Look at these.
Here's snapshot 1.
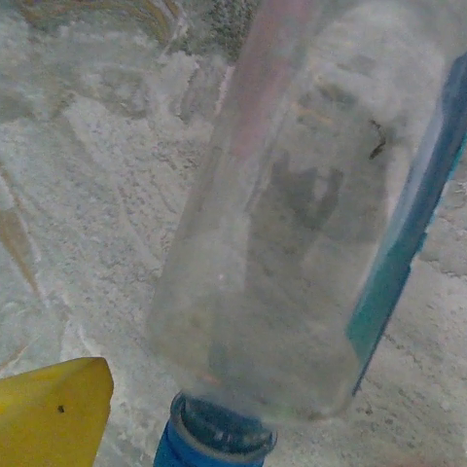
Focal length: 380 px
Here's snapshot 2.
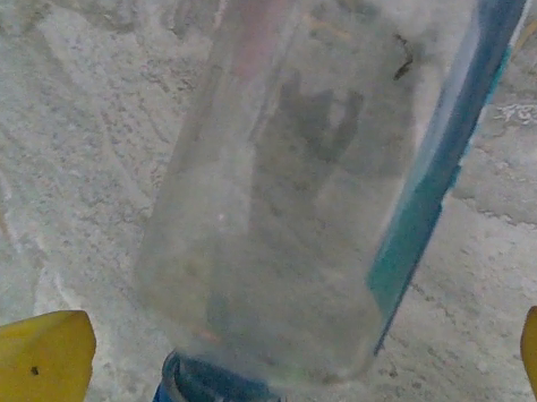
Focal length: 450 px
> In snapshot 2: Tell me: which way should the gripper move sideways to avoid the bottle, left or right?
left
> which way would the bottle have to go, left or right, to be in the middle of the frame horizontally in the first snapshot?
left
